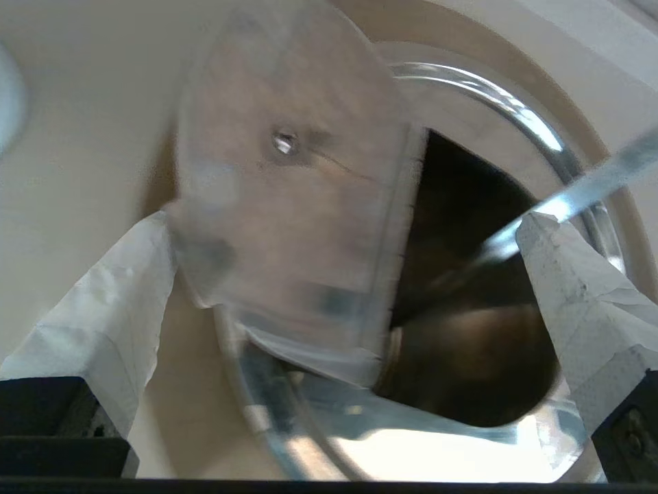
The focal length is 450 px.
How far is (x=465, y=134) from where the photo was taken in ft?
0.80

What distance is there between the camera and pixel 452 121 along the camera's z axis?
240 mm

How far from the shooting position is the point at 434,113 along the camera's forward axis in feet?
0.78

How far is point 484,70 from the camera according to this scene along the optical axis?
252 millimetres

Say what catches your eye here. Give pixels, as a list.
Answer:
- stainless lid [290, 191]
